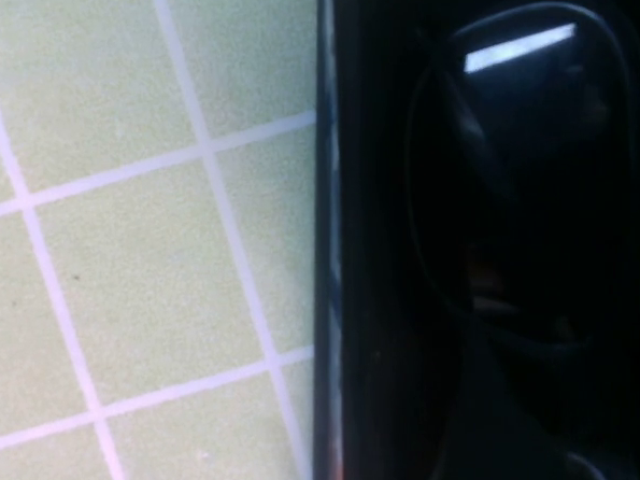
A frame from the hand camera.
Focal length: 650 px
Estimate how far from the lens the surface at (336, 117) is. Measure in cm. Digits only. 13.1
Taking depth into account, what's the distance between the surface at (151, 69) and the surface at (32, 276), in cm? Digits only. 5.0
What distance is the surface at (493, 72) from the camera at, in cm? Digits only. 12.4
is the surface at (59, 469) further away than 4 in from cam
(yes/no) Yes.
